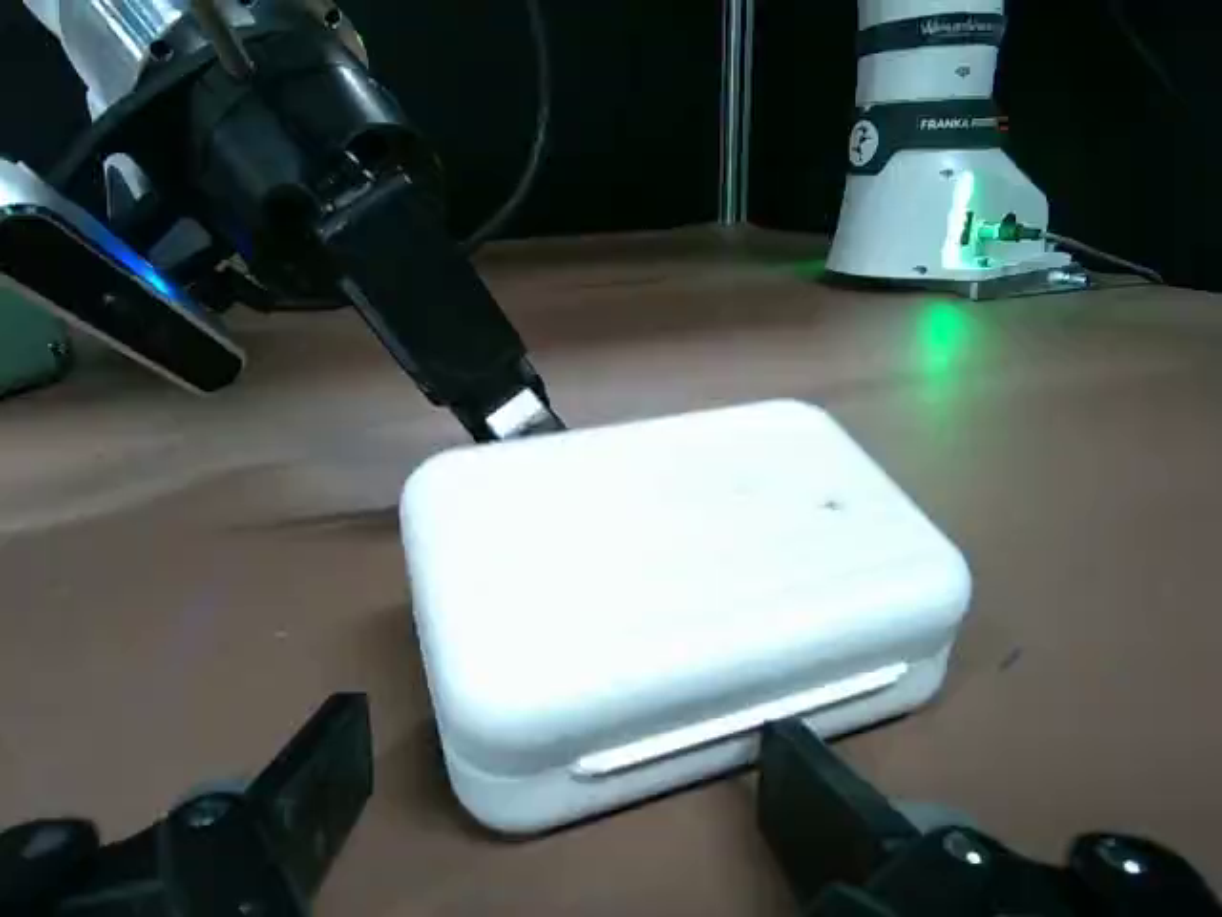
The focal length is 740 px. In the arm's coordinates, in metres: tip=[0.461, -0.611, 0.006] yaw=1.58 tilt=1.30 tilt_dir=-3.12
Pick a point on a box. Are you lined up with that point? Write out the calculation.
Box: pixel (678, 583)
Where the gripper would land, going straight down: (575, 709)
Gap right in the image ≈ 0.022 m
Gap up in the image ≈ -0.004 m
Image right, in the arm's axes = (cos(yaw), sin(yaw)) = (cos(1.58), sin(1.58)) = (-0.009, 1.000)
Image up, in the arm's axes = (-sin(yaw), cos(yaw)) = (-1.000, -0.009)
Move = gap right × image right + gap up × image up = 0.022 × (-0.009, 1.000) + (-0.004) × (-1.000, -0.009) = (0.004, 0.022) m
Goal = tip + move = (0.461, -0.611) + (0.004, 0.022) = (0.465, -0.589) m
Length of the move = √(0.004² + 0.022²) = 0.022 m
Lined up (within 0.02 m)? 0.022 ≥ 0.02, so no
